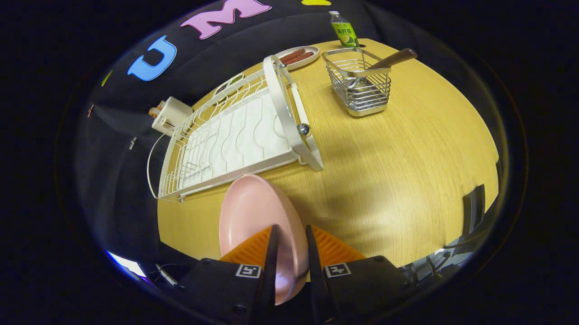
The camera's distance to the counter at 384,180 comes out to 14.8cm.
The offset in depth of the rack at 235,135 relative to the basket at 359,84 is 10.7cm.
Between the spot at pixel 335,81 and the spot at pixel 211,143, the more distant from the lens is the spot at pixel 211,143.
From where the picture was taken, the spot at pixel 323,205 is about 16.9cm away.
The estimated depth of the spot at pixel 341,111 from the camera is 20.7cm.
